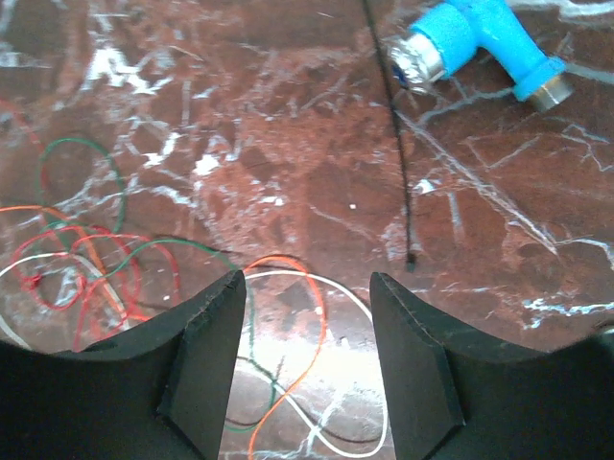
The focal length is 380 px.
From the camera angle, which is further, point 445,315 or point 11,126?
point 11,126

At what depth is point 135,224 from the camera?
1.088 feet

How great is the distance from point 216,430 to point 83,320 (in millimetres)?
323

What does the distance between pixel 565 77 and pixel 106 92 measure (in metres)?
0.35

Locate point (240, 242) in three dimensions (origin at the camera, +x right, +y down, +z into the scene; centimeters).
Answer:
(-5.5, 0.8, 30.2)

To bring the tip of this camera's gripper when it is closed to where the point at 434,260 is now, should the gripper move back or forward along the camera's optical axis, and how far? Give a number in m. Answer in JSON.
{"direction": "forward", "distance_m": 0.110}

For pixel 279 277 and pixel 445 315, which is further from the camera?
pixel 279 277

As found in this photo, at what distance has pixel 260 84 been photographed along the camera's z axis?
28.3 cm

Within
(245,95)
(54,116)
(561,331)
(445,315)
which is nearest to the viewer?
(445,315)

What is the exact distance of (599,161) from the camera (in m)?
0.22

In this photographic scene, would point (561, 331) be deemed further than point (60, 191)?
No

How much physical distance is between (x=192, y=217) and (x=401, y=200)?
17.0cm

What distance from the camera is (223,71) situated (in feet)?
0.95

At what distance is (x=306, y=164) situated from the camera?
0.28 meters

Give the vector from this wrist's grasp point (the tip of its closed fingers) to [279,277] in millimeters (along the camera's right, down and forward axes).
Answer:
(-18, 17, 146)

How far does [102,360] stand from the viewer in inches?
2.03

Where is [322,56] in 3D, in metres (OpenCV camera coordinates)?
(0.009, -0.126, 0.267)

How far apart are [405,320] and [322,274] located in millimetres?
189

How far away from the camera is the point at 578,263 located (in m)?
0.23

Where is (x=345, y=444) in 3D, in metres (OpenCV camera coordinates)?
(0.028, 0.166, 0.293)

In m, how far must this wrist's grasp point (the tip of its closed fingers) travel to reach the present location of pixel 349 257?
0.13

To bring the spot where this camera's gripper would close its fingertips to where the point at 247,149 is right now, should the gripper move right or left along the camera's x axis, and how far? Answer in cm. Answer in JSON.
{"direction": "left", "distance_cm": 4.2}

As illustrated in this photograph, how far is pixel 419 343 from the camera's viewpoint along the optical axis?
0.275 feet

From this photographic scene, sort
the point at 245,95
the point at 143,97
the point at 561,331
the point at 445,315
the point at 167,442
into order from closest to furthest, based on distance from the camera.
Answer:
the point at 167,442
the point at 445,315
the point at 561,331
the point at 245,95
the point at 143,97

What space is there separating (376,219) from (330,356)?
0.11m

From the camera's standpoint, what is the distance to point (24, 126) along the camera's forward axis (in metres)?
0.36

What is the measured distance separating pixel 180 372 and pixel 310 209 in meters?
0.21
